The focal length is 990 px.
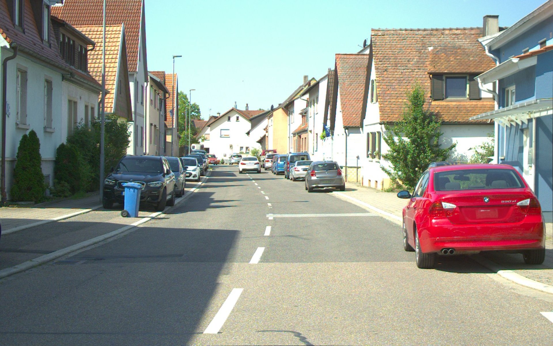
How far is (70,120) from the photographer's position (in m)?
37.0

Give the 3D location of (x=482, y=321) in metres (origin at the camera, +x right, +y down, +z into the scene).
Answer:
(2.03, 1.47, 9.63)

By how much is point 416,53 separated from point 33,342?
1601 inches

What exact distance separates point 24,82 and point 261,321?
2169 cm

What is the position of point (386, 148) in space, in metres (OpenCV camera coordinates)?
(5.46, -1.00, 48.00)

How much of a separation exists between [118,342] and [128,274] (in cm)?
536

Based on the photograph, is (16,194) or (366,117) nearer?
(16,194)

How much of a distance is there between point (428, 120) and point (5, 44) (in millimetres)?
21597

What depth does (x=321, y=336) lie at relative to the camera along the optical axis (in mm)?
8802

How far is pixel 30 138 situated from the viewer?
29804 millimetres

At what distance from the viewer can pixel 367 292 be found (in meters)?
11.8

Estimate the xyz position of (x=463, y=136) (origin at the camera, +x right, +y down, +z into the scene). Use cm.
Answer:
(855, -147, 4463)

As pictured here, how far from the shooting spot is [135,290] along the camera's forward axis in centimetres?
1177

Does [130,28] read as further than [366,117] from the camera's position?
No

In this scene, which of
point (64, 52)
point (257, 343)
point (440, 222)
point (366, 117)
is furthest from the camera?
point (366, 117)

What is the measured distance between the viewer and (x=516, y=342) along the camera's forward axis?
8.59m

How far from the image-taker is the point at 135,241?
19.5 meters

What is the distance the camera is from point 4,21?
90.1 ft

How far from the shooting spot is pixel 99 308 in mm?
10348

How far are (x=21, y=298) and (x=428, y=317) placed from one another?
4.50 meters

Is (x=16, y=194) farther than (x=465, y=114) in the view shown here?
No

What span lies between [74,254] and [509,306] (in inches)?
327

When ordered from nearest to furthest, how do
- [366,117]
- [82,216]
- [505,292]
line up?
1. [505,292]
2. [82,216]
3. [366,117]
